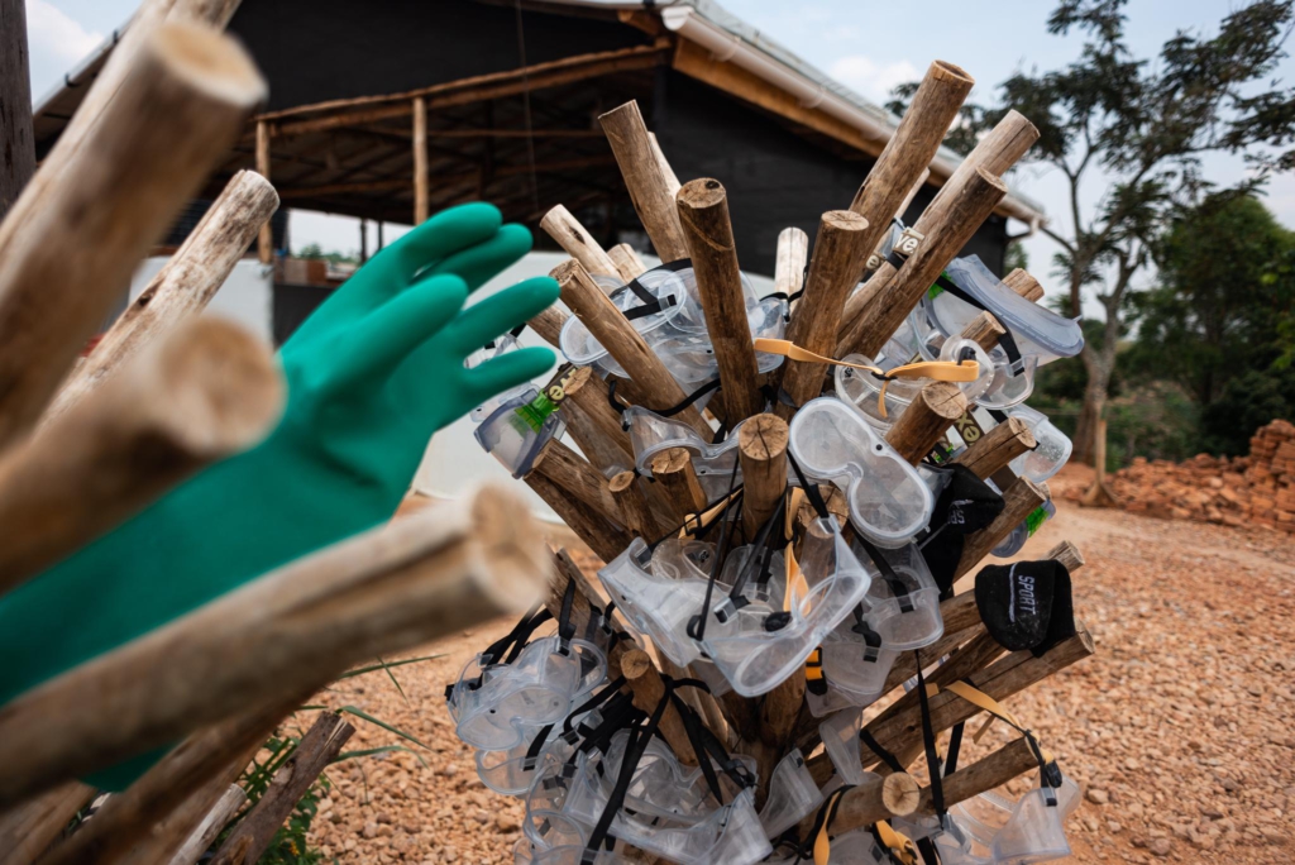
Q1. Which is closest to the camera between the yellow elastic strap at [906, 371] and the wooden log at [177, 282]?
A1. The wooden log

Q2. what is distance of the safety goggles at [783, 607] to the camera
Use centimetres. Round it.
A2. 87 centimetres

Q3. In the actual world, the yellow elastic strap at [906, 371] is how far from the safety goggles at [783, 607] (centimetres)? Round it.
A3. 28 centimetres

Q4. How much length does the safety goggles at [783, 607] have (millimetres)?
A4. 155 millimetres

